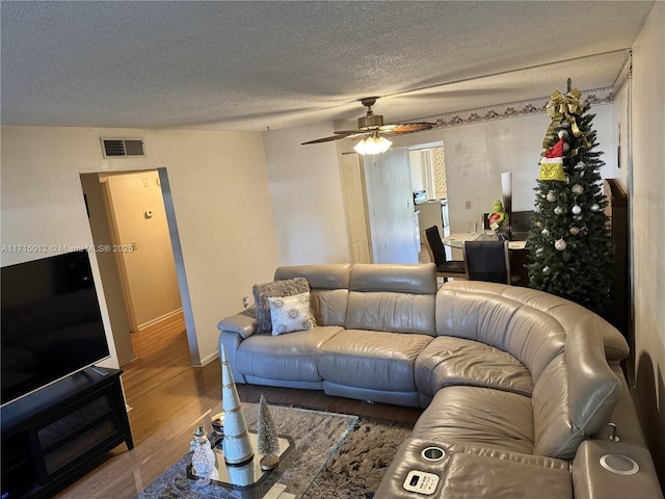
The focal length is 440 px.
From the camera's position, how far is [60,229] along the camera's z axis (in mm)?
3371

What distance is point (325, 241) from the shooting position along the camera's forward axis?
223 inches

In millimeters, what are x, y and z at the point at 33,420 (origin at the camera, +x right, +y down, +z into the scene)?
(-1774, 1015, 2625)

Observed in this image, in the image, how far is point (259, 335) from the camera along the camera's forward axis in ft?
13.0

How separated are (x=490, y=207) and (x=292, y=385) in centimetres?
387

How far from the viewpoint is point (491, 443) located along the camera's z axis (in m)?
2.12

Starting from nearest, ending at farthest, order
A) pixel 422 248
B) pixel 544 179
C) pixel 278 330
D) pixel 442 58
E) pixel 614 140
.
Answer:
pixel 442 58, pixel 544 179, pixel 278 330, pixel 614 140, pixel 422 248

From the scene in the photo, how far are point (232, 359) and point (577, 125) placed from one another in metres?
3.35

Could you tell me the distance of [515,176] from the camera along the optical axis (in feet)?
19.3

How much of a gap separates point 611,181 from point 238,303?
4256mm

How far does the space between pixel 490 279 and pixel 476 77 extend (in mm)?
2009

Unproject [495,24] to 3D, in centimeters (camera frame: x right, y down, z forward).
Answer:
(74, -103, 202)

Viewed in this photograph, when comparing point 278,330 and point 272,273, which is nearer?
point 278,330

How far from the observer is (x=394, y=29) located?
1.93 meters

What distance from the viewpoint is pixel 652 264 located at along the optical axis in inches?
88.4

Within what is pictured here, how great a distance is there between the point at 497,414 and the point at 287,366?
1805mm

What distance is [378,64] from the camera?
255 cm

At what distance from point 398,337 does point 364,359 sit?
1.33 ft

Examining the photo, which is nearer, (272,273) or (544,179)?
(544,179)

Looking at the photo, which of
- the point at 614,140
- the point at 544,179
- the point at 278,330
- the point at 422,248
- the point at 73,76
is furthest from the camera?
the point at 422,248

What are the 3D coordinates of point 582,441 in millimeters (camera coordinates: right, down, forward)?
(1007, 773, 1781)

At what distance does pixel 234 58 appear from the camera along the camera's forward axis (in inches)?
82.8

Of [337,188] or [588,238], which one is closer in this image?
[588,238]
